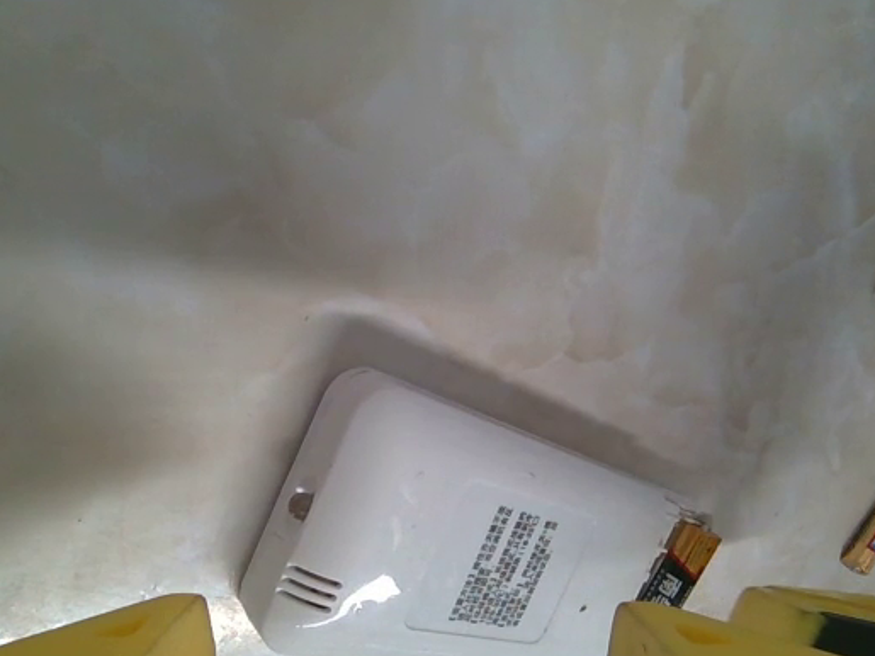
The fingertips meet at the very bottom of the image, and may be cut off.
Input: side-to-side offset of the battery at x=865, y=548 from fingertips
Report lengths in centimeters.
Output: right by 18.2 centimeters
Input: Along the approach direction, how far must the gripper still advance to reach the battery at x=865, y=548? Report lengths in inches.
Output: about 5.6 inches
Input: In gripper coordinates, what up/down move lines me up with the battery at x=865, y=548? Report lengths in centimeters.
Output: down by 10.2 centimeters
